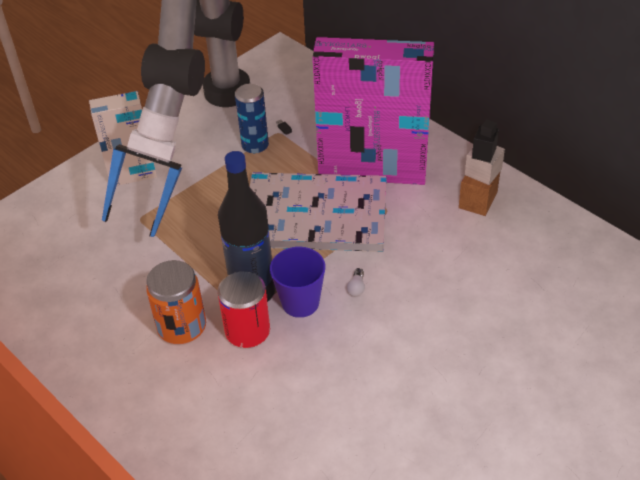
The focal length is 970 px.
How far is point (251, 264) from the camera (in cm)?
152.8
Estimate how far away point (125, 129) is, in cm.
172.7
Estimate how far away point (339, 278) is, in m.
1.64
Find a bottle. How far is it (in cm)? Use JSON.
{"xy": [244, 225], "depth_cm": 146.6}
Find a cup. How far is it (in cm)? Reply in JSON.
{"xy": [298, 274], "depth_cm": 160.6}
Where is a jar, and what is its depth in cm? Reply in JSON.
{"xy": [176, 302], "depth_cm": 148.3}
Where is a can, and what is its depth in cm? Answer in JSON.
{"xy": [244, 309], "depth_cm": 147.3}
